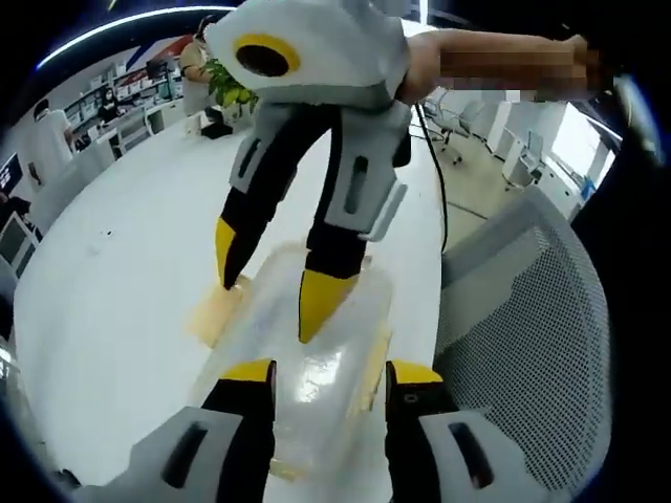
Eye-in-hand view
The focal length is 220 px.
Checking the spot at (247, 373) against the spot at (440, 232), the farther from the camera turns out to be the spot at (440, 232).
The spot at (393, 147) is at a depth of 8.4 centimetres.
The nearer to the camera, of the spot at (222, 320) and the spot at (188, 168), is the spot at (222, 320).
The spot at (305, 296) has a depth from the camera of 11.0 centimetres.
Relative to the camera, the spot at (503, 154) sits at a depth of 303.8 centimetres.
